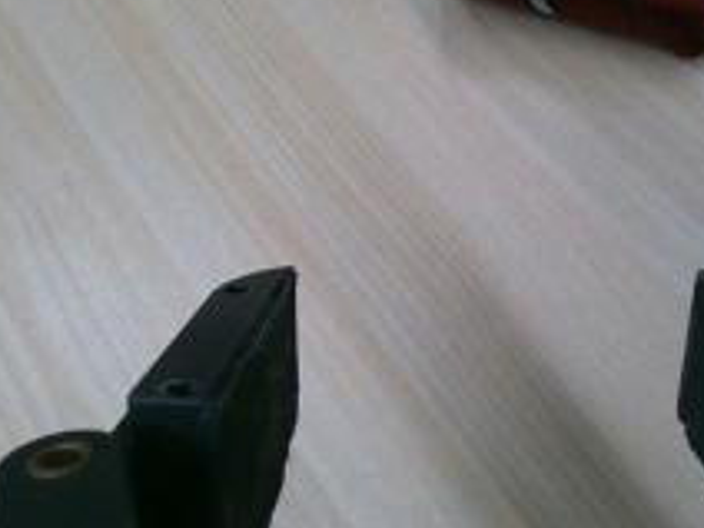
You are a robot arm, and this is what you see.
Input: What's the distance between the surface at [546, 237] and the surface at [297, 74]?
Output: 3.0 inches
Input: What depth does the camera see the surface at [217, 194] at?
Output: 7.1 inches
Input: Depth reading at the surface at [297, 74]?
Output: 7.2 inches
